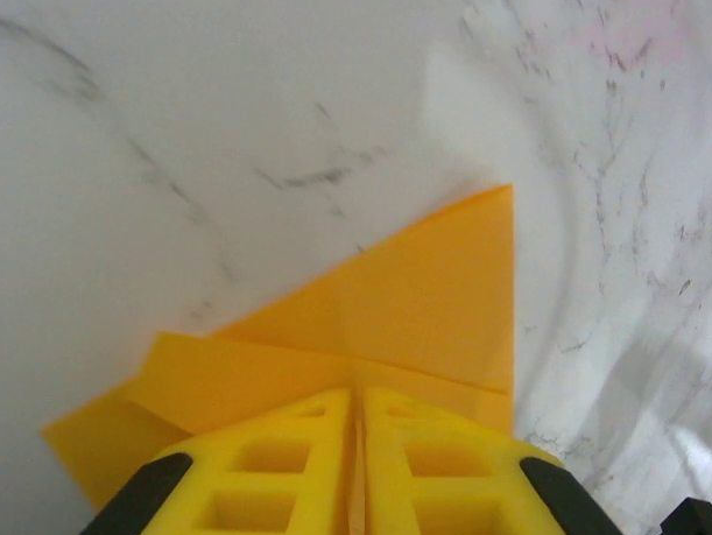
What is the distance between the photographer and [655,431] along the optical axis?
27.8cm

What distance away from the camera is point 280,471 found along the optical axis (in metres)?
0.072

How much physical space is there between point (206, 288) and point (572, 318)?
0.130 m

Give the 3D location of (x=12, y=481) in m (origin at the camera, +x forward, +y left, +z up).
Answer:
(0.056, 0.043, -0.027)

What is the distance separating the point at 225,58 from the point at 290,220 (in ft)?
0.082

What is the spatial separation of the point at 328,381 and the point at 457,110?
6.0 cm

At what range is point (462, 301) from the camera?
0.356 feet

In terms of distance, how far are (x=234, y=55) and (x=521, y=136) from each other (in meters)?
0.074

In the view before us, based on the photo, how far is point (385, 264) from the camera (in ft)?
0.291

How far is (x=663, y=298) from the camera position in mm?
218

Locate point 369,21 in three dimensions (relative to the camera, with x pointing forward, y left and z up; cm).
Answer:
(7.4, -0.2, 4.0)

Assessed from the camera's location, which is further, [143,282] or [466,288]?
[466,288]

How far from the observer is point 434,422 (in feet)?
0.241

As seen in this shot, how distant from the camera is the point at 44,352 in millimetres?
55

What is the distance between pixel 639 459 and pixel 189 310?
0.981 feet

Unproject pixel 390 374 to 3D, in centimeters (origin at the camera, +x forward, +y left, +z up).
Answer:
(9.8, -0.7, -2.3)

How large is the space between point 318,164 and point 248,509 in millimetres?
51

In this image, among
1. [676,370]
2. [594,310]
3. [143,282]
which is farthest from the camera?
[676,370]

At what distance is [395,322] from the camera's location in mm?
95

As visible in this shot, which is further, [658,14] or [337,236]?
[658,14]

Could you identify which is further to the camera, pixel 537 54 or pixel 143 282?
pixel 537 54

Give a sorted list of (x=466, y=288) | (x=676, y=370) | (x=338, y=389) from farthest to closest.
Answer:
(x=676, y=370), (x=466, y=288), (x=338, y=389)

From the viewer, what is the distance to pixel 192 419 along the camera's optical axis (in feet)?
0.230
